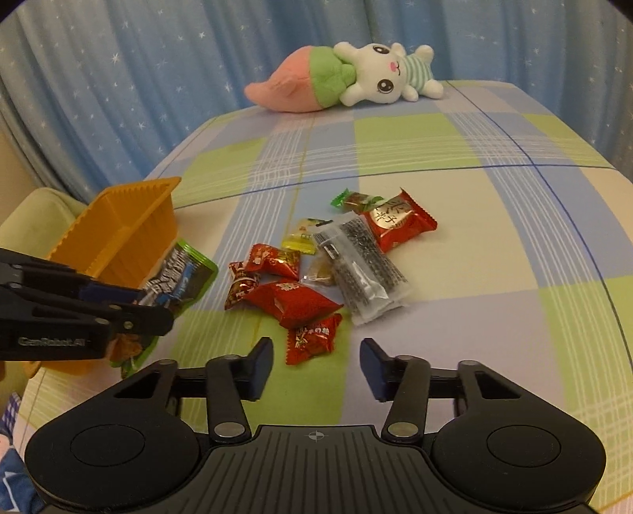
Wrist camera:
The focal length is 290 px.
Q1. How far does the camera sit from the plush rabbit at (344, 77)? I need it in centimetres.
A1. approximately 42.7 centimeters

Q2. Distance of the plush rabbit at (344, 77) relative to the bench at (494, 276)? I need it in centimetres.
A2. approximately 42.0 centimeters

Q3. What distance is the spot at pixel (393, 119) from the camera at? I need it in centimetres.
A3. approximately 40.6 centimeters

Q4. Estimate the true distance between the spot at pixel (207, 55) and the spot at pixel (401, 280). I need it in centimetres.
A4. approximately 78.1 centimeters

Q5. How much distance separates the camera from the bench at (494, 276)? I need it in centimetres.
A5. approximately 19.7 centimeters

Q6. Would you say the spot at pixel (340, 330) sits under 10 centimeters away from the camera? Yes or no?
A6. no

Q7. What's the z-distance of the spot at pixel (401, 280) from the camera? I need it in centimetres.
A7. approximately 19.8 centimeters

